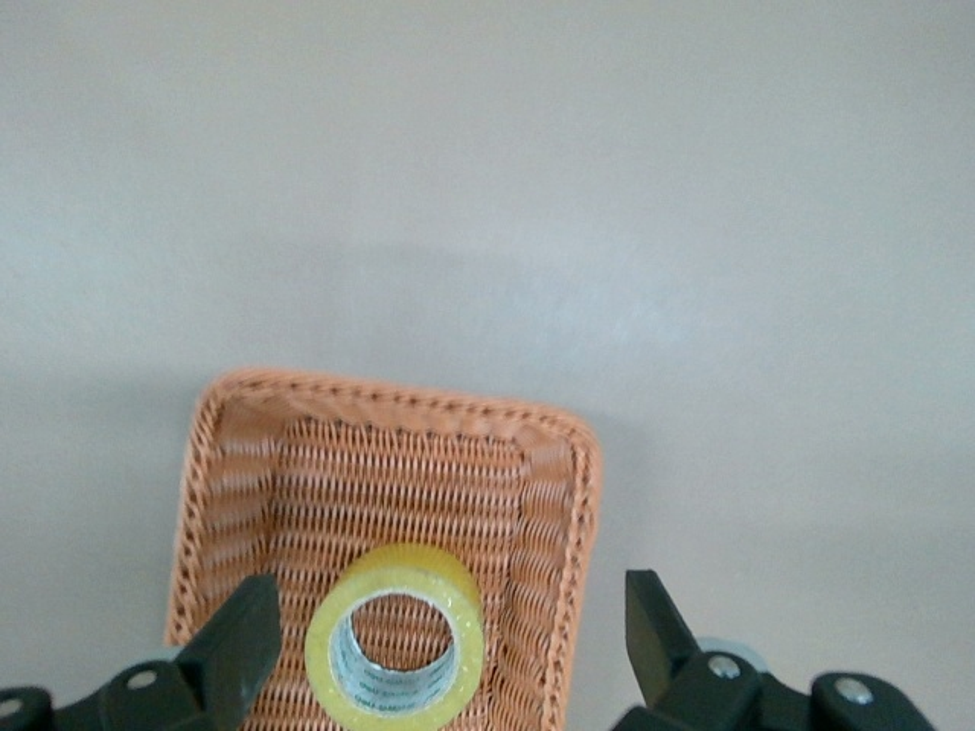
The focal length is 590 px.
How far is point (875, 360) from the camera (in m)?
0.414
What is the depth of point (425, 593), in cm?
36.6
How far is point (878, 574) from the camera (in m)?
0.419
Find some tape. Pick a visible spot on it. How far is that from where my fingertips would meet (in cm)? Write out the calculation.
Where the fingertips would meet: at (452, 582), depth ≈ 16.4 cm
Tape: at (367, 696), depth ≈ 38.1 cm
Ahead = object depth − fingertip depth = 38.1 − 16.4 = 21.7 cm
Right of the fingertips ≈ -7.0 cm
Down from the fingertips ≈ 15.5 cm
Distance = √(ahead² + right² + down²) = √(21.7² + (-7.0)² + 15.5²) = 27.6 cm
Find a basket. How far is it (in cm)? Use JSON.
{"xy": [313, 471], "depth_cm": 40.2}
